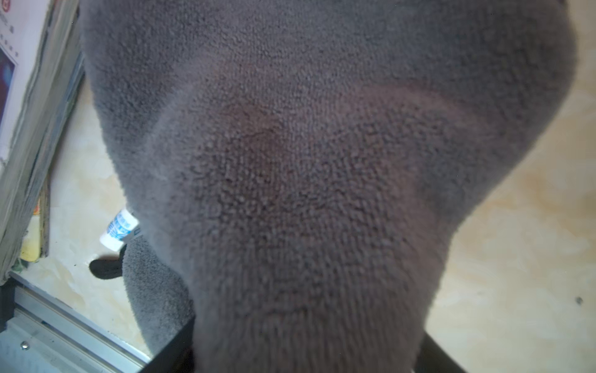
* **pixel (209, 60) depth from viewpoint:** 7.6 cm
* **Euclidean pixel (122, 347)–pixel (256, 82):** 27.8 cm
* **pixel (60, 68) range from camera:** 14.2 cm
